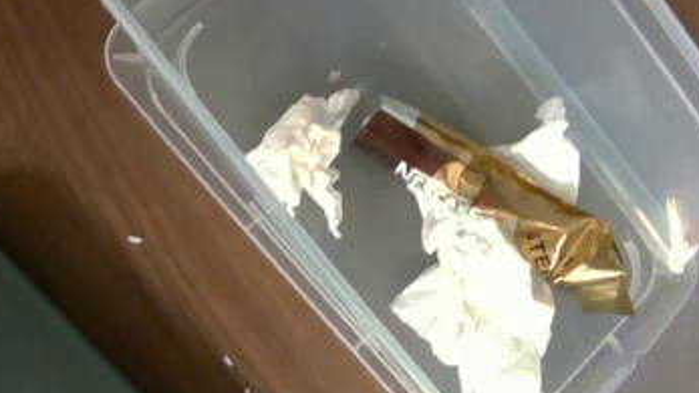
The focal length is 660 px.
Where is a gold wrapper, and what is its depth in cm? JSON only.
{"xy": [563, 238], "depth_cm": 33.0}
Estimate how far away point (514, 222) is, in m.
0.330
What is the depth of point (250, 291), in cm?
34.1
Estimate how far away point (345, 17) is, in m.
0.357
